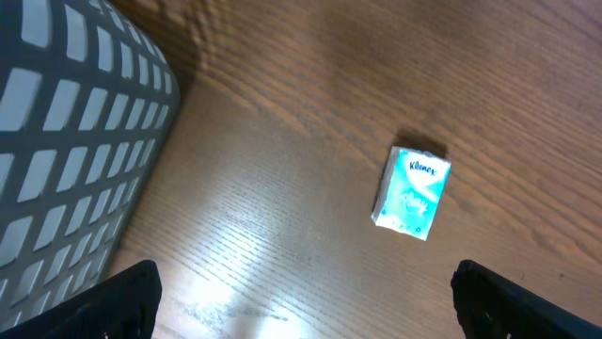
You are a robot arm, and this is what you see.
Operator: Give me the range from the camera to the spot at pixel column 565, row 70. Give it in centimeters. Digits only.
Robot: 28.7
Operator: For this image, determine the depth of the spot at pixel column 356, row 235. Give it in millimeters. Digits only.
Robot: 311
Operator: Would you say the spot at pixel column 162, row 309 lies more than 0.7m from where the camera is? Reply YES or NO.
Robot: NO
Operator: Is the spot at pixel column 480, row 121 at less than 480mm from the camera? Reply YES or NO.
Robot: YES
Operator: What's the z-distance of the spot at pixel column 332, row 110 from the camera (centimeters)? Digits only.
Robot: 29.9
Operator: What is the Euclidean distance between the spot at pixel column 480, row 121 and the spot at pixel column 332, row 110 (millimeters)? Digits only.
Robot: 144
